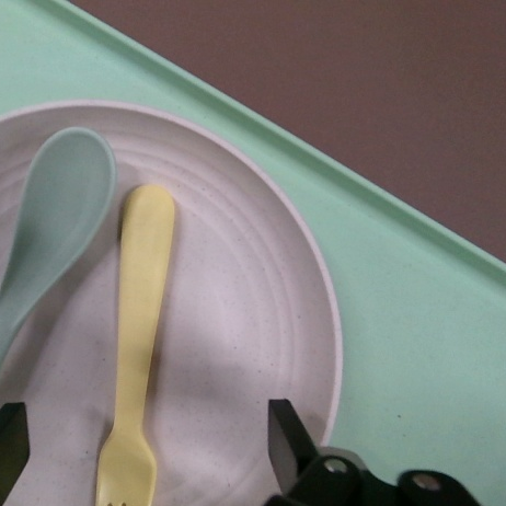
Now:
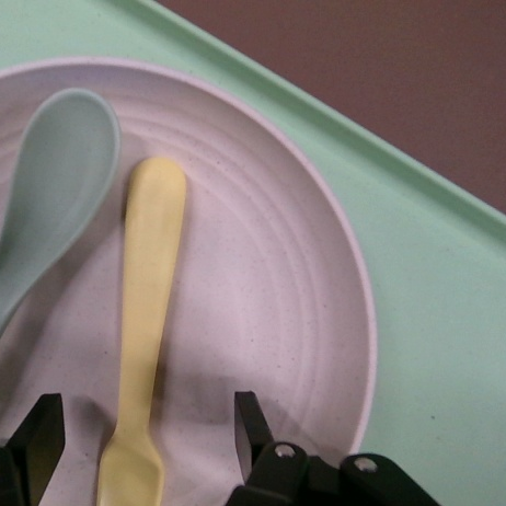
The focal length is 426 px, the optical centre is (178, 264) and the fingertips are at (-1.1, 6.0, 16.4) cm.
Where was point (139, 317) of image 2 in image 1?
[133, 327]
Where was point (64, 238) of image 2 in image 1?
[66, 257]
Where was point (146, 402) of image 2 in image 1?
[139, 404]
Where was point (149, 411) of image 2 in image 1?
[143, 412]
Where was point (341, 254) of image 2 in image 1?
[311, 271]
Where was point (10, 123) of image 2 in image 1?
[18, 155]
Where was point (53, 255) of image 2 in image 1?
[56, 273]
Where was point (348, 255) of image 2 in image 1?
[317, 272]
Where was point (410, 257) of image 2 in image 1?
[376, 272]
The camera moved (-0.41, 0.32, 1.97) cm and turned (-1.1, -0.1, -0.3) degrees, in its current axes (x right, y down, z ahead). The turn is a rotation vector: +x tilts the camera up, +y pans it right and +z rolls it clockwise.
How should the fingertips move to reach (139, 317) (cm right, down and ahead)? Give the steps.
Same point in image 1: (133, 327)
Lens distortion: small
With the camera's turn undone = (133, 327) rotated by (1.1, 0.1, 0.3) degrees = (134, 318)
Disparity in x = 134 - 139 = -5 px, too small to triangulate
Estimated depth ≈ 15.9 cm
Right of the camera = (x - centre x) · depth / focal length = (139 - 178) · 15.9 / 426 = -1.5 cm
Down from the camera = (y - centre y) · depth / focal length = (317 - 264) · 15.9 / 426 = 2.0 cm
From the fingertips = (right, down, depth) - fingertips = (-1.5, 2.0, 15.9) - (-1.1, 6.0, 16.4) = (-0.4, -4.0, -0.5) cm
If I closed now, would that point be between the fingertips? no
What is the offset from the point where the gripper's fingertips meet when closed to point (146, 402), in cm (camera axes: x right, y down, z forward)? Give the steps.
Same point in image 1: (139, 404)
Lens distortion: small
With the camera's turn undone = (139, 404) rotated by (1.1, 0.1, 0.3) degrees = (139, 395)
Disparity in x = 139 - 146 = -7 px, too small to triangulate
Estimated depth ≈ 15.9 cm
Right of the camera = (x - centre x) · depth / focal length = (146 - 178) · 15.9 / 426 = -1.2 cm
Down from the camera = (y - centre y) · depth / focal length = (402 - 264) · 15.9 / 426 = 5.2 cm
From the fingertips = (right, down, depth) - fingertips = (-1.2, 5.2, 15.9) - (-1.1, 6.0, 16.4) = (-0.1, -0.8, -0.5) cm
If I closed now, would that point be between the fingertips? yes
